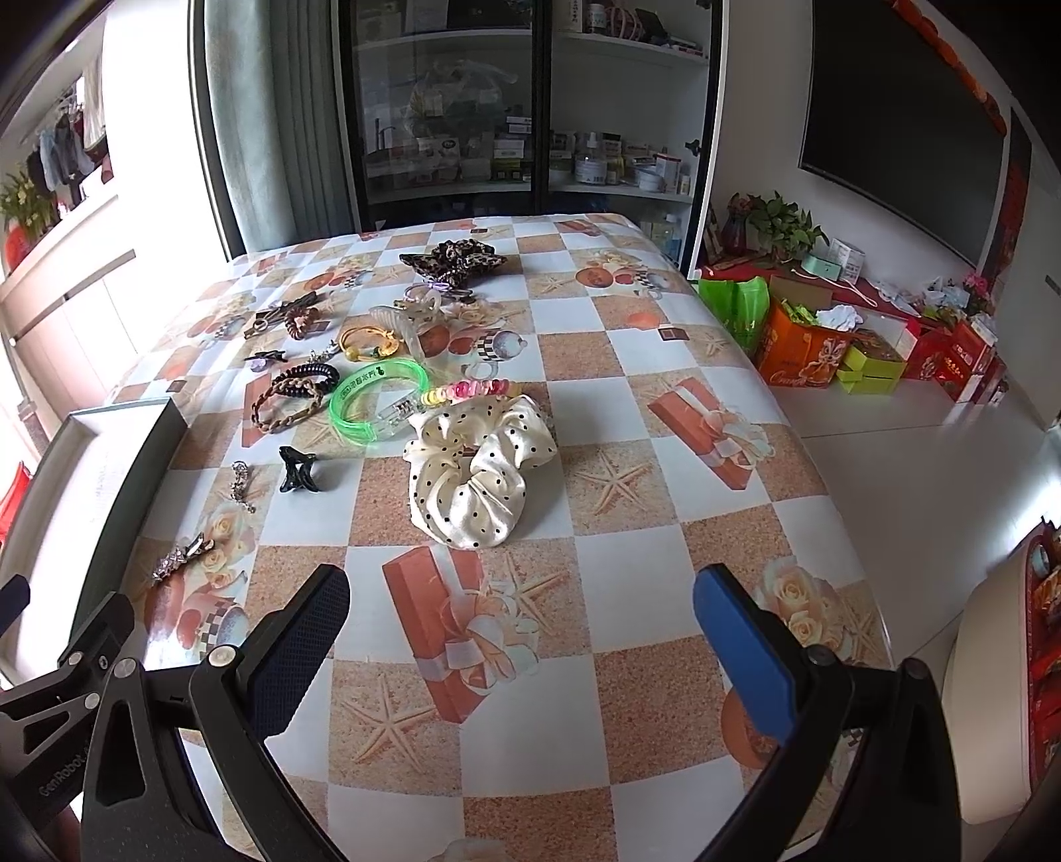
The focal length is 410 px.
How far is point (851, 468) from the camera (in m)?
0.985
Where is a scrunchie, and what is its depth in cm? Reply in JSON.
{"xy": [465, 495], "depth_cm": 21.3}
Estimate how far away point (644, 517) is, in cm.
22.6
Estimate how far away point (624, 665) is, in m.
0.171
